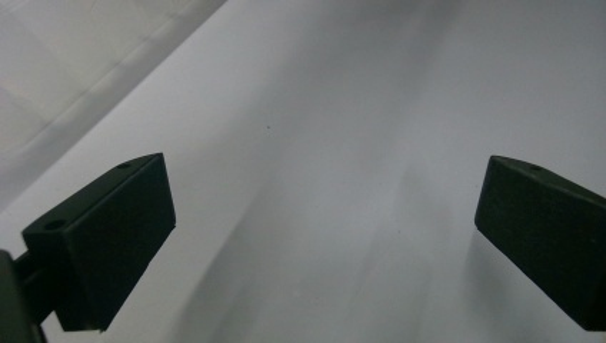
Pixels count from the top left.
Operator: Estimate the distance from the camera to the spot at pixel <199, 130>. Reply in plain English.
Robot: 15.1 centimeters.
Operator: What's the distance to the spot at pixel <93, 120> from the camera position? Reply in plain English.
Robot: 15.9 centimeters or so.
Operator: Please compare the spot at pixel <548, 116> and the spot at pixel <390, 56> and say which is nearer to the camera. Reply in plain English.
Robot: The spot at pixel <548, 116>, it seems.
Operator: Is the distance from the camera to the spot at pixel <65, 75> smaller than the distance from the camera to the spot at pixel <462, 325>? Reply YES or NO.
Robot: NO
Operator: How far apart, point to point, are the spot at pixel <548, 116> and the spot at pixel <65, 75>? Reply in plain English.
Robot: Close to 23.4 centimeters.
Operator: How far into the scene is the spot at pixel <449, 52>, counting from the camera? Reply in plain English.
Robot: Its depth is about 16.6 centimeters.
